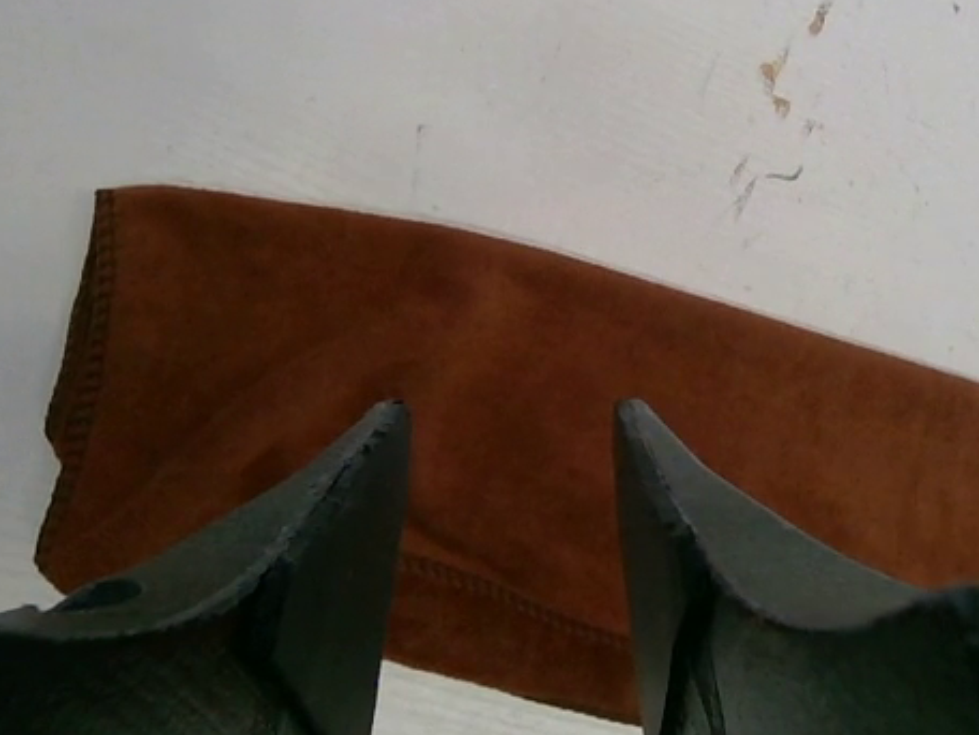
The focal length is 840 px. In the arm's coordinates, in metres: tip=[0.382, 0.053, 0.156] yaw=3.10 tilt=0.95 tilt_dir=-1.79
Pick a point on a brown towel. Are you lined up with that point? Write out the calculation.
Brown towel: pixel (241, 325)
Where the gripper would land, going straight down: (428, 379)
Offset right in the picture ≈ -0.061 m
Offset up in the picture ≈ 0.017 m
Picture right, in the arm's axes = (cos(yaw), sin(yaw)) = (cos(3.10), sin(3.10)) = (-0.999, 0.042)
Picture up, in the arm's axes = (-sin(yaw), cos(yaw)) = (-0.042, -0.999)
Move = offset right × picture right + offset up × picture up = -0.061 × (-0.999, 0.042) + 0.017 × (-0.042, -0.999) = (0.060, -0.020) m
Target = tip + move = (0.382, 0.053) + (0.060, -0.020) = (0.442, 0.033) m
Length of the move = √(0.060² + (-0.020)²) = 0.063 m
Lined up (within 0.02 m)? 0.063 ≥ 0.02, so no
